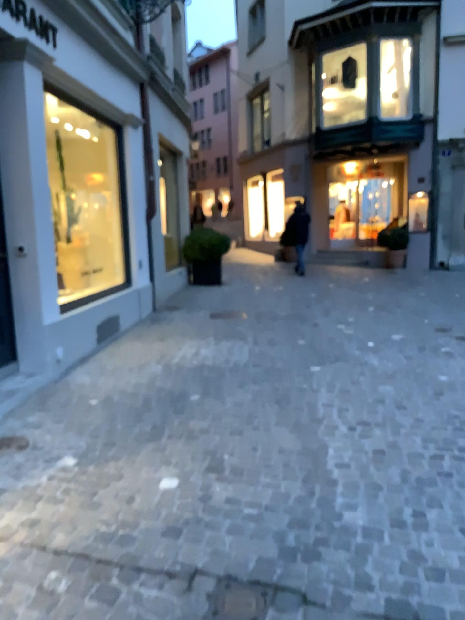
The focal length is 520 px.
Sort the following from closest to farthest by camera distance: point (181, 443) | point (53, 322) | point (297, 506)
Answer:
point (297, 506)
point (181, 443)
point (53, 322)

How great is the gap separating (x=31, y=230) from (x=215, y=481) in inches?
105

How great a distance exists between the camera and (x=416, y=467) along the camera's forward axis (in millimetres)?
2748

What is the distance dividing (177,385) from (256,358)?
39.7 inches

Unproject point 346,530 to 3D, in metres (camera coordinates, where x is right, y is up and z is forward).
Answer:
(0.48, -0.96, 2.21)

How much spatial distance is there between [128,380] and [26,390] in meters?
0.77

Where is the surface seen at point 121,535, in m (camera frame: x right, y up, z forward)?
(-0.46, -0.96, 2.18)

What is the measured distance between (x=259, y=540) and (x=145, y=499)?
23.9 inches

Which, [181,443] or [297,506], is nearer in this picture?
[297,506]

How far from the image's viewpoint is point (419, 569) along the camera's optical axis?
6.46ft

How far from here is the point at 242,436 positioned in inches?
124

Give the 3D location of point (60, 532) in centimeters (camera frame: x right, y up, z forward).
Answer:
(-72, -97, 220)

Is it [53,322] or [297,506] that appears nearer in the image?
[297,506]

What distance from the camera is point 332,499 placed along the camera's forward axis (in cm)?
245

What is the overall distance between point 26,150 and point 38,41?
0.84m

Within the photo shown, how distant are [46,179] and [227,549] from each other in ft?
11.0

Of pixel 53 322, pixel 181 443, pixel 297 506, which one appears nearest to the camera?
pixel 297 506

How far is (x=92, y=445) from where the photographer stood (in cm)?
303

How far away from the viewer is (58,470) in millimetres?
2748

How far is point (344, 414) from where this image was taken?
3486 mm

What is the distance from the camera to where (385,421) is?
3350 mm

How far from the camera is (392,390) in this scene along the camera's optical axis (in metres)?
3.94
